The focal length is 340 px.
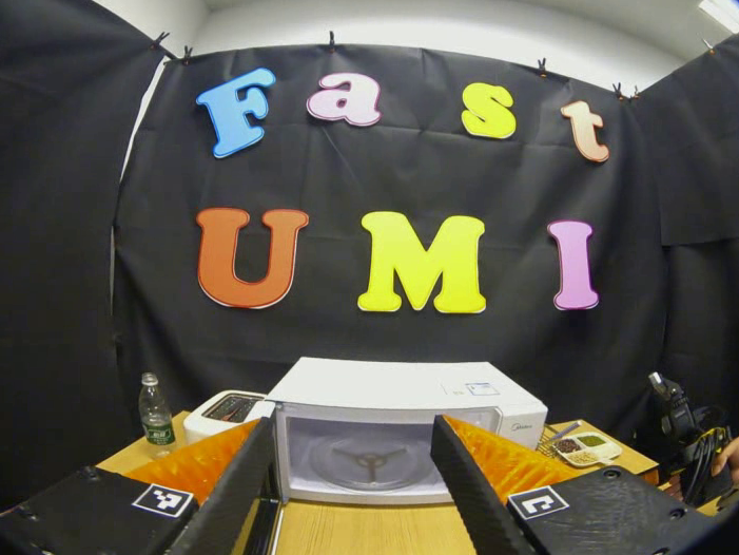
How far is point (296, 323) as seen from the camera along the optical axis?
81.9 centimetres

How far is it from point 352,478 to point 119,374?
2.343ft

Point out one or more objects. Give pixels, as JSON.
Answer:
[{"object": "microwave oven", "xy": [368, 438]}]

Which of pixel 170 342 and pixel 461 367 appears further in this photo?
pixel 170 342

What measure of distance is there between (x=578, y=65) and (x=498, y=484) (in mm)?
1645

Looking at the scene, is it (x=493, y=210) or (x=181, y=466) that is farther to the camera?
(x=493, y=210)

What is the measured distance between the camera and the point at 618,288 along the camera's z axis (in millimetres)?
835

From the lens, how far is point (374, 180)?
2.863ft

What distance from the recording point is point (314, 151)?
86.3 centimetres

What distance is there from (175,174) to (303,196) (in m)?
0.385

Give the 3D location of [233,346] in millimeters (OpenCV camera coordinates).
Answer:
(-344, 200, 792)

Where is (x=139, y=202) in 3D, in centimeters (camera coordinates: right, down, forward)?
(-63.5, -23.5, 75.4)

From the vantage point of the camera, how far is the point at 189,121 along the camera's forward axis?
816 millimetres

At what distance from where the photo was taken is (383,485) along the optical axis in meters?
0.468

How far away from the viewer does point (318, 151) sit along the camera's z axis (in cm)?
86.4

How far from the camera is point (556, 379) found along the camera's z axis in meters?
0.819

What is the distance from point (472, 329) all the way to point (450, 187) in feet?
1.447
